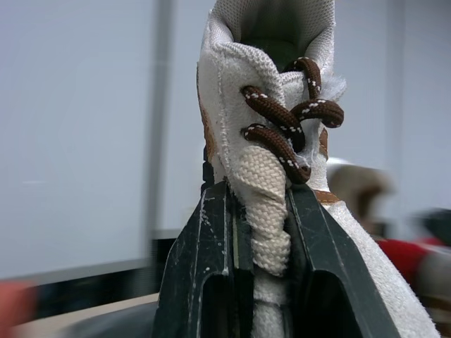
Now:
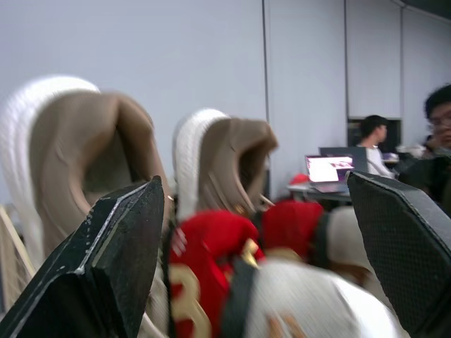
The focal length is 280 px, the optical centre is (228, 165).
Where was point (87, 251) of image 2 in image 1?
on the gripper
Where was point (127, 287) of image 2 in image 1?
on the gripper
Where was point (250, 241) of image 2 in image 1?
hidden
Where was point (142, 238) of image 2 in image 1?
on the gripper
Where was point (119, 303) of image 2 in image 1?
on the gripper
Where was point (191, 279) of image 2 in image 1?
hidden
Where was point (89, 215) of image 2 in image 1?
on the gripper
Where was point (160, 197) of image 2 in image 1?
on the gripper
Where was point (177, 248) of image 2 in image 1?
hidden
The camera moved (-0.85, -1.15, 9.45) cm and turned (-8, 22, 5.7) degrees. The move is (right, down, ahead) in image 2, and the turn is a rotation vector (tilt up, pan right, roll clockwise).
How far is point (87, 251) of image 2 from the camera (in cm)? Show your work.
In image 1: it moves with the camera, so can't triangulate
Estimated depth ~ 5.9 cm
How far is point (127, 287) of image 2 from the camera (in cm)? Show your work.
In image 1: it moves with the camera, so can't triangulate
Estimated depth ~ 6.6 cm
